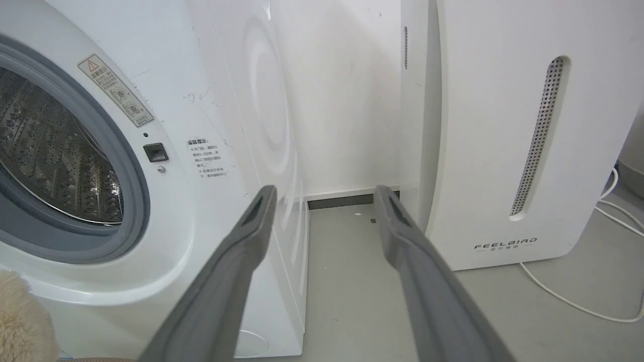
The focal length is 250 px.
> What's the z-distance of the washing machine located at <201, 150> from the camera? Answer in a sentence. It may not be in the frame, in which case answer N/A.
The depth is 26.9cm.
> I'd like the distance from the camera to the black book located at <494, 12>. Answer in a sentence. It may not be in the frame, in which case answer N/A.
N/A
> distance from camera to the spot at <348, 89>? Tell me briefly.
74.5cm or so.
